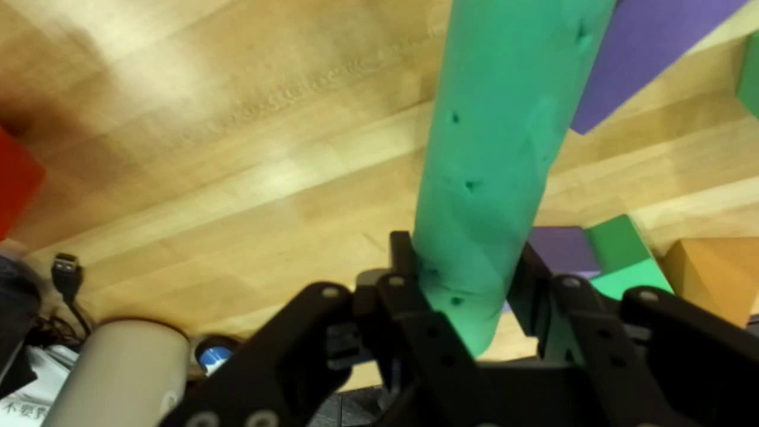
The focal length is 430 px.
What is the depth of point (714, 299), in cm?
26.1
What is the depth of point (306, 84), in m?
0.199
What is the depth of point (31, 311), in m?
0.301
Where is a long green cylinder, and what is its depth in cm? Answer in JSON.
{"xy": [523, 43], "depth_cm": 9.4}
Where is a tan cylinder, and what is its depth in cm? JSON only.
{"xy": [122, 390], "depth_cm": 31.2}
